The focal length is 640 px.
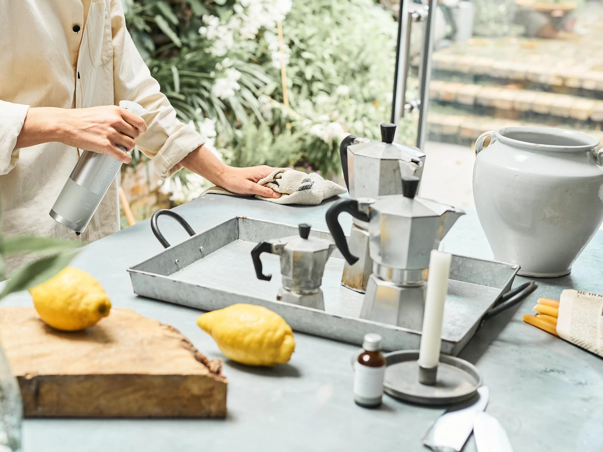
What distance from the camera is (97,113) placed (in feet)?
4.45

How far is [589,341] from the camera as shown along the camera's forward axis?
997mm

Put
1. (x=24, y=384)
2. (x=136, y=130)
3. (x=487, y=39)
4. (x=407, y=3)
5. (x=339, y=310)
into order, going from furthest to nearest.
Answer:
(x=487, y=39), (x=407, y=3), (x=136, y=130), (x=339, y=310), (x=24, y=384)

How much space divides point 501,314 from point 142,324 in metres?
0.62

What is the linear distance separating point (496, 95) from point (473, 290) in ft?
10.2

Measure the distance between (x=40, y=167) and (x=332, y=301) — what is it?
85 cm

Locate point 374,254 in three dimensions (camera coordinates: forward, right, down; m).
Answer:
(1.00, 0.11, 0.04)

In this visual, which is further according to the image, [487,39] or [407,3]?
[487,39]

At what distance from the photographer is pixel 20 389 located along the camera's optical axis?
776 millimetres

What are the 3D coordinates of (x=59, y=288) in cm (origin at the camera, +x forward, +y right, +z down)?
(90, -33, 9)

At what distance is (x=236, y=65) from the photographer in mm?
3888

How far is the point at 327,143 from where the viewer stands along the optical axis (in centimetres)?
392

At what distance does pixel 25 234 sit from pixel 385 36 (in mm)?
3511

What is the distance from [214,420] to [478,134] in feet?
11.8

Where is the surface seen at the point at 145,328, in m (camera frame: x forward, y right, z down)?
(0.92, -0.22, 0.15)

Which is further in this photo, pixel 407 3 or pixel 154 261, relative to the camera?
pixel 407 3

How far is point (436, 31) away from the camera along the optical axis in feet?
11.7

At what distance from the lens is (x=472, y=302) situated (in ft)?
3.80

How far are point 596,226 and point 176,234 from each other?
0.88 m

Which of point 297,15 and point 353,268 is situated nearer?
point 353,268

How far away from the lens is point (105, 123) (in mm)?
1331

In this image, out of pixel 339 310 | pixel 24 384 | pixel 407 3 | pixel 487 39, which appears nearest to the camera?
pixel 24 384

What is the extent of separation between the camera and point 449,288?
3.99 ft
